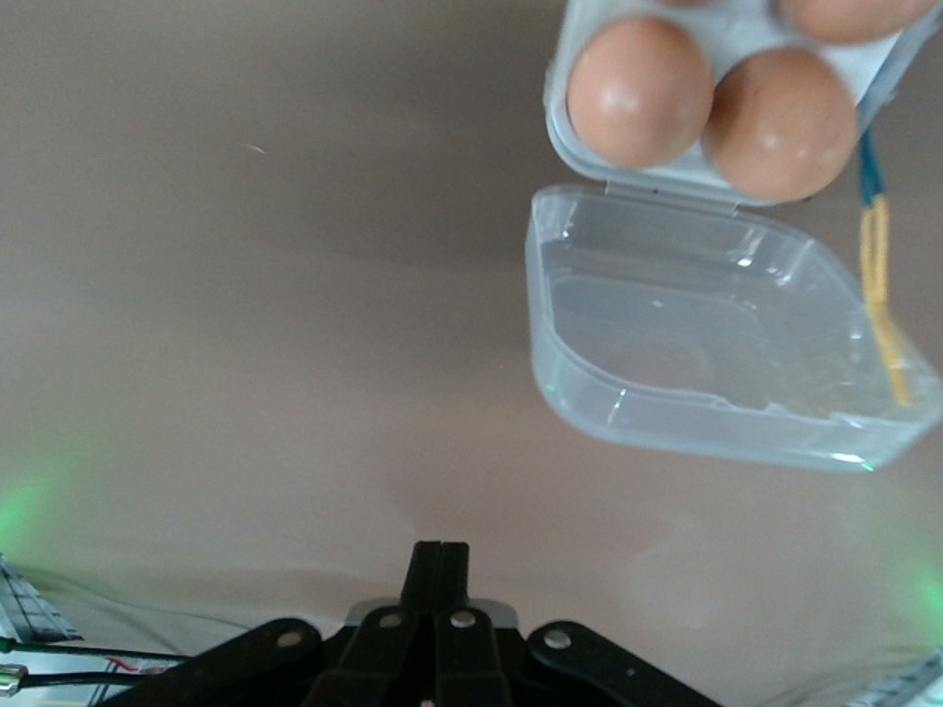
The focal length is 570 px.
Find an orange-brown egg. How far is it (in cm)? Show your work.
Location: (640, 89)
Edge pixels: (581, 55), (700, 129)
Size in the image = √((700 − 581)² + (129 − 55)²) = 140 px
Physical size ≈ 4.3 cm
Distance from the camera = focal length × physical size / size in the image = 570 × 4.3 / 140 = 17.5 cm
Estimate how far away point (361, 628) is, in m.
0.115
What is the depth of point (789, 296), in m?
0.217
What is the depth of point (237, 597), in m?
0.512
